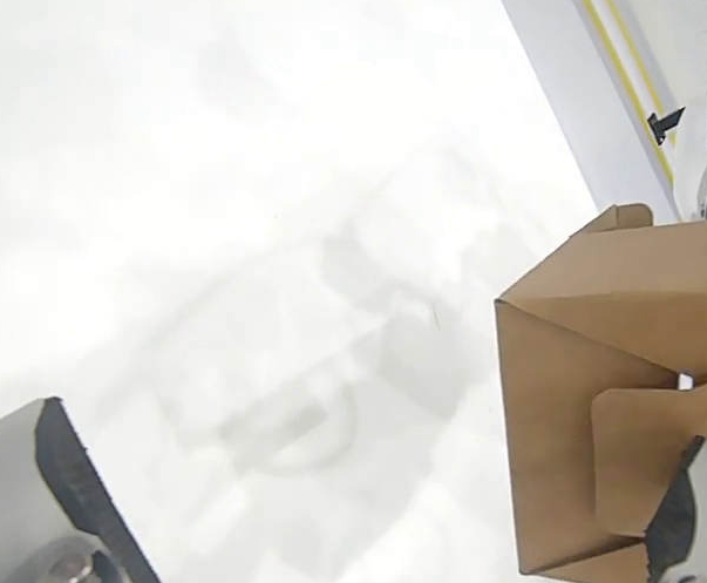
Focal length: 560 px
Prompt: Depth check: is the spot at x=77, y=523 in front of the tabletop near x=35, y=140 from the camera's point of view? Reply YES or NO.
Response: YES

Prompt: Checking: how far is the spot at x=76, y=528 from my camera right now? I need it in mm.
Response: Approx. 86 millimetres

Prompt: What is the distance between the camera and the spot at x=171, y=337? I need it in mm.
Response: Approx. 271 millimetres

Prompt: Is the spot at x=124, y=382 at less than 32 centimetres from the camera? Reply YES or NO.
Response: YES

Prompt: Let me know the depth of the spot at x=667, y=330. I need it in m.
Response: Approx. 0.113 metres

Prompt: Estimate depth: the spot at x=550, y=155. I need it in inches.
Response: Approx. 23.7 inches

